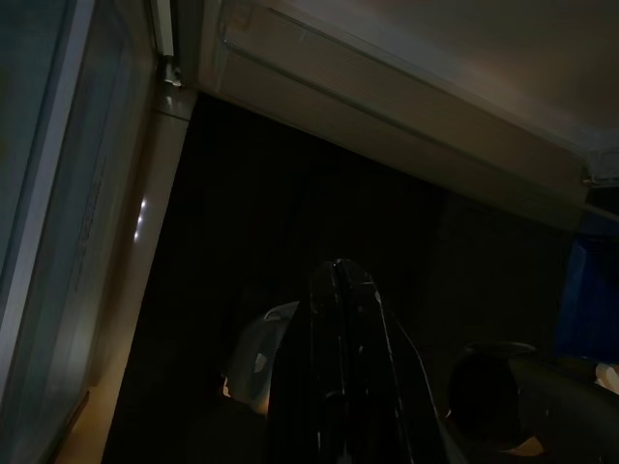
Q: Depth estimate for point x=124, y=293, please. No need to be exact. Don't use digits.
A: sixty-two centimetres
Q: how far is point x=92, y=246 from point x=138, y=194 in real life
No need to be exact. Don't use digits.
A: seventeen centimetres
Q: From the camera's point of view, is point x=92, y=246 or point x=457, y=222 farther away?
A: point x=457, y=222
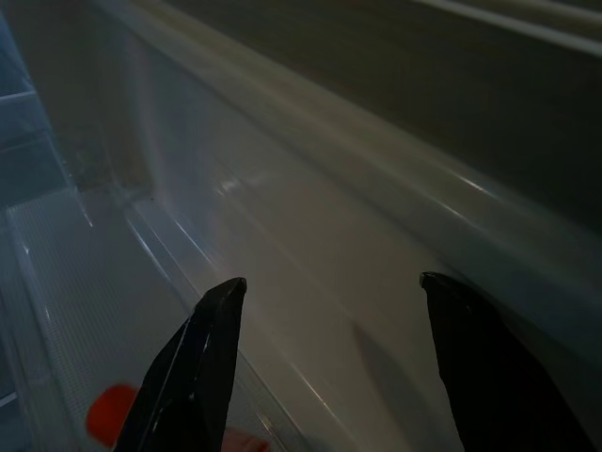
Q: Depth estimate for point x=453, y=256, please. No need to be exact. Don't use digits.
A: nine centimetres
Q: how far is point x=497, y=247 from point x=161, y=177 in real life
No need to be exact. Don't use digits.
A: twenty-seven centimetres
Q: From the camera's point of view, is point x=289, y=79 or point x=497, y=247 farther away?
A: point x=289, y=79
